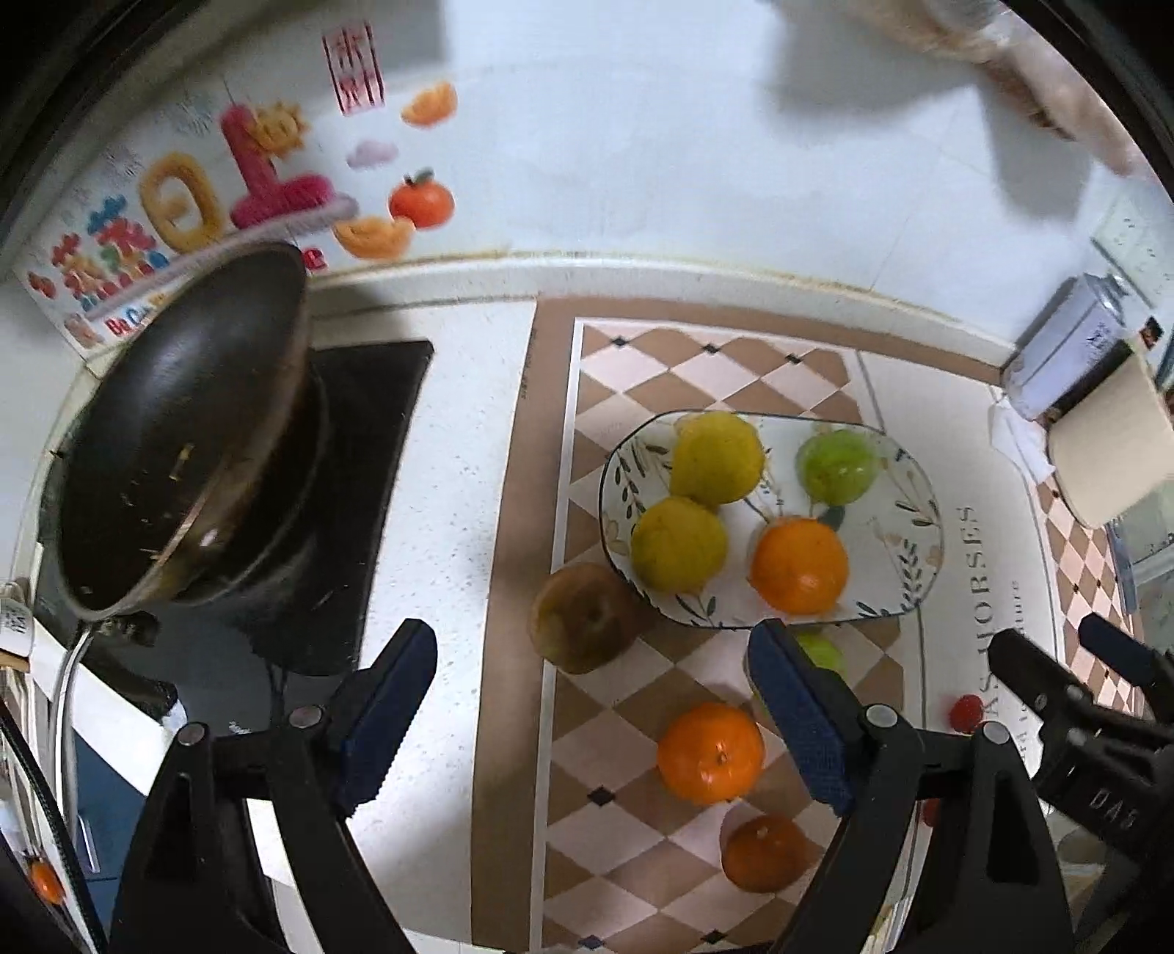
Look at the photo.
Question: Locate a black stove with one point.
Answer: (367, 412)

Question: brown fruit visible?
Answer: yes

Question: Locate a leaf-patterned plate and estimate the distance from the camera (cm).
Answer: (921, 544), 28.2 cm

Question: Locate the darker orange and estimate the distance from the camera (cm).
Answer: (767, 853), 17.8 cm

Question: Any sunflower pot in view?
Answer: no

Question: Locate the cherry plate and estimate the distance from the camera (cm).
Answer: no cherry plate in view

